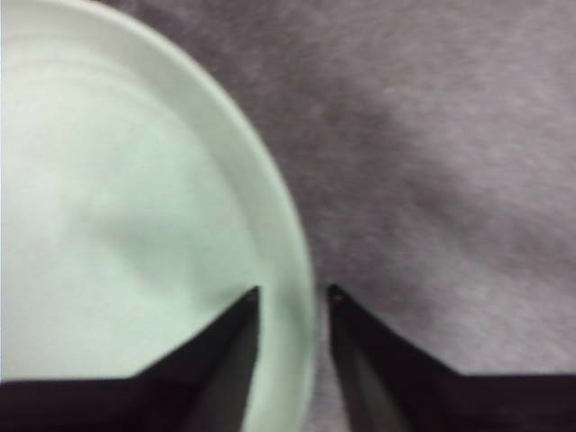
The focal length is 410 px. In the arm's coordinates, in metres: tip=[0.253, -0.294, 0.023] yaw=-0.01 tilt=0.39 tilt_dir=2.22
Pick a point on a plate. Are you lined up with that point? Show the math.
Plate: pixel (148, 207)
Going straight down, the gripper lands at: (294, 298)
Gap right in the image ≈ -0.059 m
Gap up in the image ≈ 0.029 m
Image right, in the arm's axes = (cos(yaw), sin(yaw)) = (cos(-0.01), sin(-0.01)) = (1.000, -0.010)
Image up, in the arm's axes = (-sin(yaw), cos(yaw)) = (0.010, 1.000)
Move = gap right × image right + gap up × image up = -0.059 × (1.000, -0.010) + 0.029 × (0.010, 1.000) = (-0.059, 0.030) m
New position = tip + move = (0.253, -0.294) + (-0.059, 0.030) = (0.194, -0.264) m
Distance to move = √((-0.059)² + 0.030²) = 0.066 m
Lined up (within 0.02 m)? 0.066 ≥ 0.02, so no
